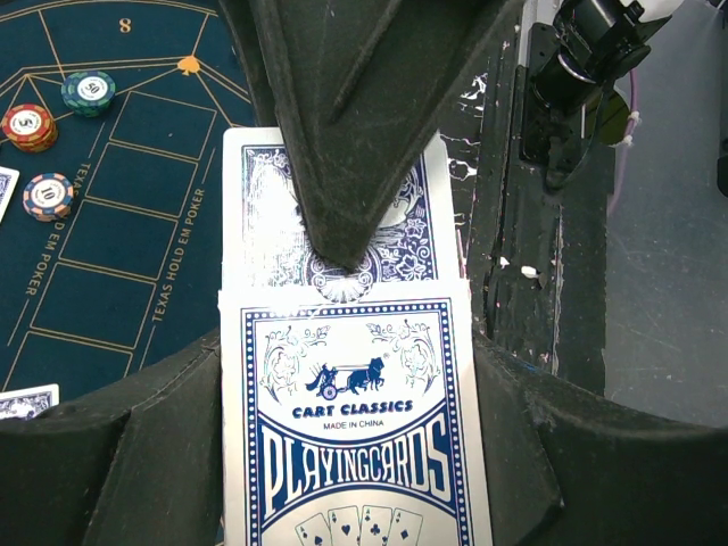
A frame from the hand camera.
| distance from camera to the blue-backed card at (423,222) | 0.123 meters |
| range to the spot at pixel (324,54) | 0.101 meters |
| the spot at pixel (164,291) ↔ the blue-backed card at (423,222) distance | 0.334 meters |
| depth at the spot at pixel (156,72) | 0.455 meters |
| the spot at pixel (164,291) depth value | 0.397 meters |
